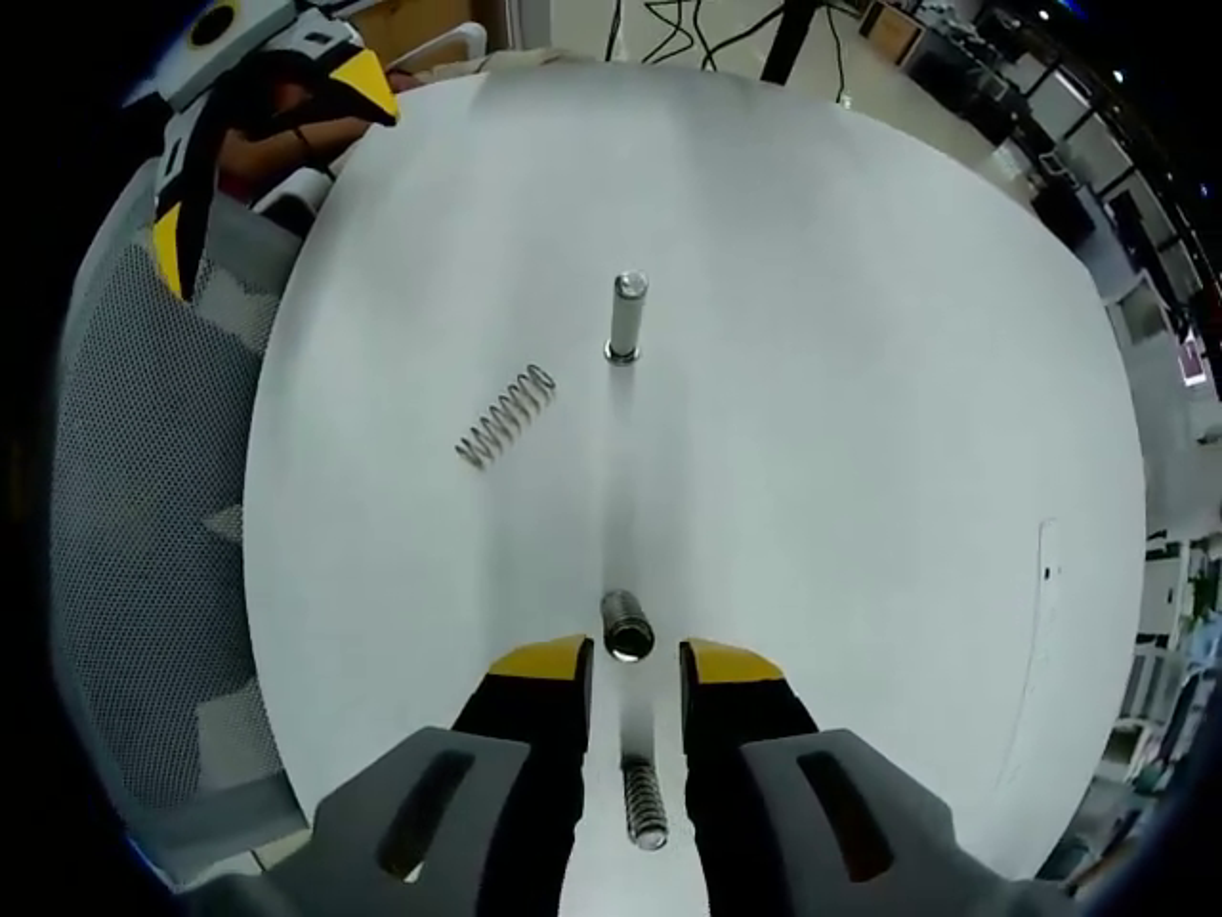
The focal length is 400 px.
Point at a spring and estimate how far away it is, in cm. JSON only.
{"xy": [531, 390], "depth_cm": 18.2}
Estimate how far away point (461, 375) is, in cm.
18.2
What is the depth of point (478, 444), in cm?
17.7
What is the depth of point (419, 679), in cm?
15.7
